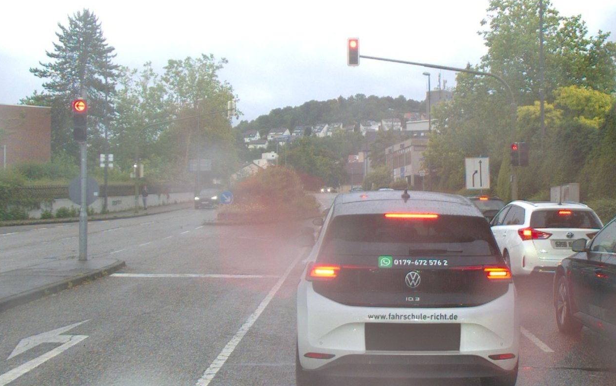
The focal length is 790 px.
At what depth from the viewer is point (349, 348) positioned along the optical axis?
225 inches

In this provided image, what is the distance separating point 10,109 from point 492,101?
160ft

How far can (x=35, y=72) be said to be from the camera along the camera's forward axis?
81147mm

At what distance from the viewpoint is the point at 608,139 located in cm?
2568

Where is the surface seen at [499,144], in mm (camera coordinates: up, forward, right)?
(2572, 43191, 10582)

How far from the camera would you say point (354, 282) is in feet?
19.1

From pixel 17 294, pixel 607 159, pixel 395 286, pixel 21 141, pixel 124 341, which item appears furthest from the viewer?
pixel 21 141

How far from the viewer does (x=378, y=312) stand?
572 centimetres

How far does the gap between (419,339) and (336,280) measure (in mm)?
746

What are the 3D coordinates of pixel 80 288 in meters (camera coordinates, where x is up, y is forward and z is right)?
(-1.46, 13.05, -3.62)

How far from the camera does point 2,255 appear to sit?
20527 mm

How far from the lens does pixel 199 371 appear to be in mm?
7035

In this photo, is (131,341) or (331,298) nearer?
(331,298)

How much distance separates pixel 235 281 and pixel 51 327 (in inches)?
201

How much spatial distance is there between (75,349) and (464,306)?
4.31 metres

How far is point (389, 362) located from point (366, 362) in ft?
0.55

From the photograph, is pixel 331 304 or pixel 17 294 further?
pixel 17 294

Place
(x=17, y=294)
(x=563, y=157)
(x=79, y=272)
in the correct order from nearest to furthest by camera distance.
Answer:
(x=17, y=294) < (x=79, y=272) < (x=563, y=157)

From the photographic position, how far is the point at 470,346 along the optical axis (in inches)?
223

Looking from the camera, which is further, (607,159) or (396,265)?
(607,159)

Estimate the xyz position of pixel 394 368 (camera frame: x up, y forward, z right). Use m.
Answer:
(-1.19, 5.63, 0.62)

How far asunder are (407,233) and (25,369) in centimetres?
371

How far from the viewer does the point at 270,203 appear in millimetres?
38292
